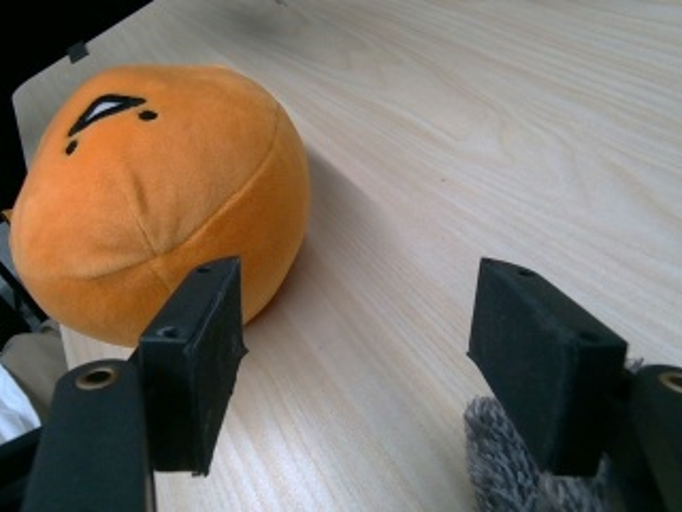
(1) Which one is closer to the lens, point (354, 444) or point (382, 176), in this image?
Solution: Point (354, 444)
(2) Find the depth of point (143, 205). Report lengths in cm.
Solution: 14.1 cm
(3) Compared with point (214, 414), is point (244, 146) closer to the camera?
Solution: No
(4) How far back from the lens is point (391, 154) in cm?
Solution: 25.0 cm
(5) I'm wondering how far point (391, 154) is from point (382, 176). Report lengths in cm.
Solution: 1.5 cm
(6) What depth would a depth sensor at the camera report for point (591, 43) in cm?
Solution: 25.6 cm
